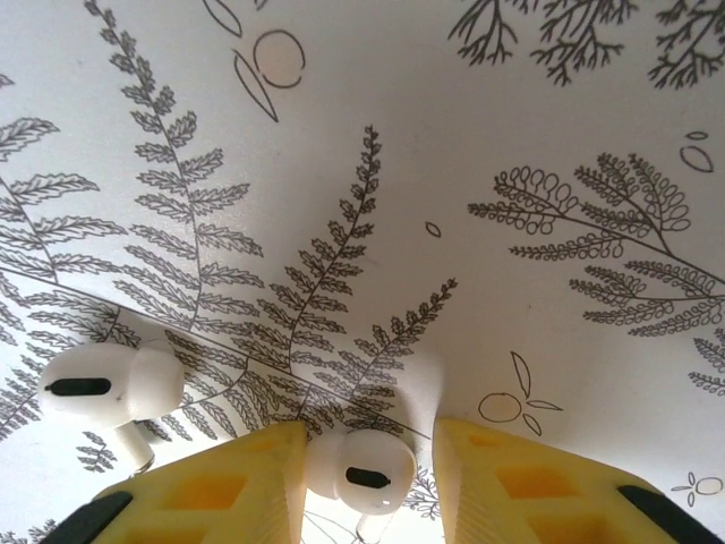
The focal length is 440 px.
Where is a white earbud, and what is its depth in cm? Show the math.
Pixel: (364, 469)
Edges: (310, 446), (401, 502)
Apparent span = √((401 − 310)² + (502 − 446)²) = 107 px
True span ≈ 2.1 cm
Depth = focal length × true span / apparent span = 440 × 2.1 / 107 = 8.6 cm
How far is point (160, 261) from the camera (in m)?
0.076
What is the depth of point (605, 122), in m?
0.062
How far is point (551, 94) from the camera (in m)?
0.061
